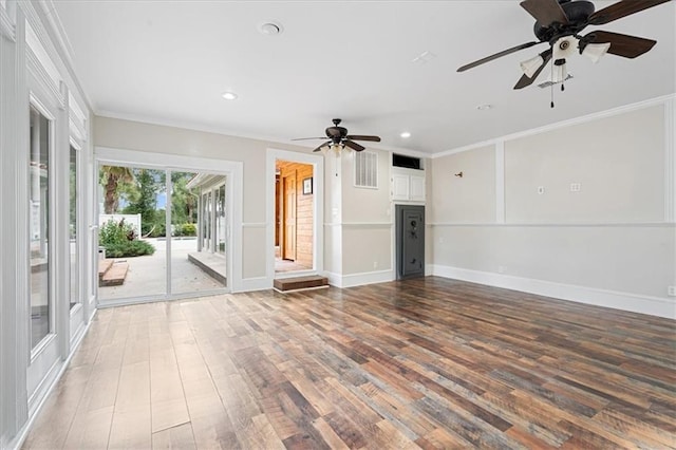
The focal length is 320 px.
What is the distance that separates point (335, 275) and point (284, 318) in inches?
87.4

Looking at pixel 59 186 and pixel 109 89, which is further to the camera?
pixel 109 89

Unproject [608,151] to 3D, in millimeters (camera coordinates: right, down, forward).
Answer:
(3857, -1045, 4488)

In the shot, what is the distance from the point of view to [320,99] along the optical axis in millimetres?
4016

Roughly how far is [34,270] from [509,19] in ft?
13.4

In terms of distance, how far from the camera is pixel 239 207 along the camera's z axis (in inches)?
212

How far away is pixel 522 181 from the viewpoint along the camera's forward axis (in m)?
5.55

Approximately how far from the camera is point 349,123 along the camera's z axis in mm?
4945

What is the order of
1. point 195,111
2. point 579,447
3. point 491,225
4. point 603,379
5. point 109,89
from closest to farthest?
point 579,447
point 603,379
point 109,89
point 195,111
point 491,225

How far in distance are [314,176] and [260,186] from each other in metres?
1.19

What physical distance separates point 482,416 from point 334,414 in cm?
91

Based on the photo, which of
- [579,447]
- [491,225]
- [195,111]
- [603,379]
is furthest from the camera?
[491,225]

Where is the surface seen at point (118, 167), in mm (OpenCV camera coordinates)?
(-3272, -859, 4707)

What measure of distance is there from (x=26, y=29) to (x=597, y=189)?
251 inches

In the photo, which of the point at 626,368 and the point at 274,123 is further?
the point at 274,123

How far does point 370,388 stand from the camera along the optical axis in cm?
228

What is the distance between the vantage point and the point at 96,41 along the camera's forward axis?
2734 mm

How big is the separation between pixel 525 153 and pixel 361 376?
4.94 metres

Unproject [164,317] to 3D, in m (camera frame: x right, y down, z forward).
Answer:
(-2.21, 1.18, 4.02)

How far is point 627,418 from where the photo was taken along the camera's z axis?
193cm

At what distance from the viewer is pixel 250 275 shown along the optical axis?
552 centimetres

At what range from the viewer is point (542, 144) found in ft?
17.2
